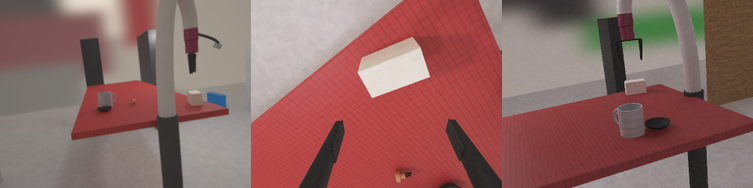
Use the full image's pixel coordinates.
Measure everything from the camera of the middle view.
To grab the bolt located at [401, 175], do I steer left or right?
right
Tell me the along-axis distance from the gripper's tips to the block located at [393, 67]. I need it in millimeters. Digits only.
101
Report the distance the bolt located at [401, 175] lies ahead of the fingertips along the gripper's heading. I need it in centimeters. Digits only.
15
